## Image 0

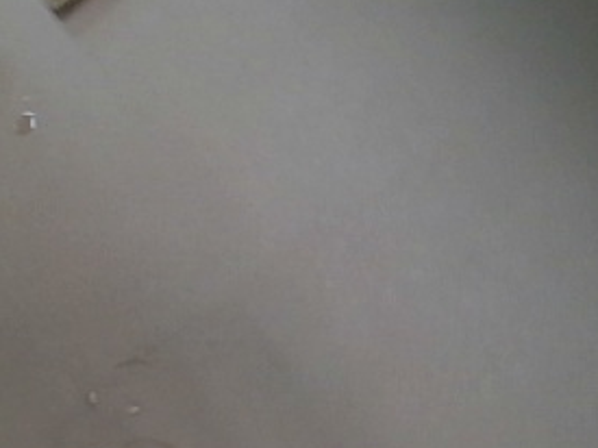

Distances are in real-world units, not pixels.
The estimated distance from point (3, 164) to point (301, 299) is 22.2 cm.
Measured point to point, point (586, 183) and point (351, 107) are 12.3 cm apart.
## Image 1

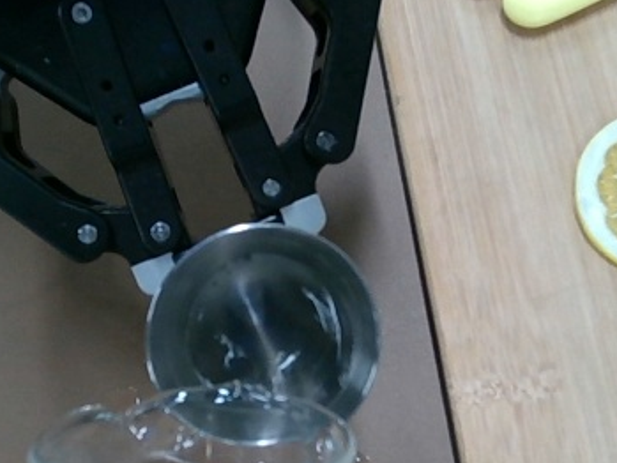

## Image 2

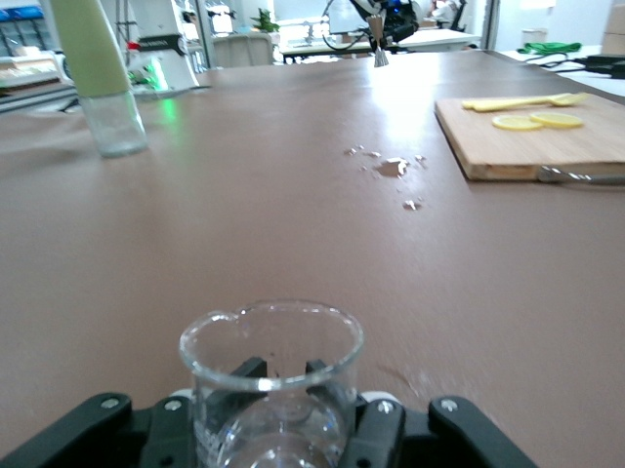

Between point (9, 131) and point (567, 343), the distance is 100.7 cm.
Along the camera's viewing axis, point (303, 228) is 30.6 cm out.
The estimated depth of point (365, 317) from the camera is 20.8 cm.
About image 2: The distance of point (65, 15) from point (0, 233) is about 29.2 cm.
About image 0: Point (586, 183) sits 39.6 cm from the camera.
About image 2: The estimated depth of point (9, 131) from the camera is 78.4 cm.
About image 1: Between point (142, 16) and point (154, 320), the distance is 7.1 cm.
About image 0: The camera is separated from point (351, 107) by 45.2 cm.
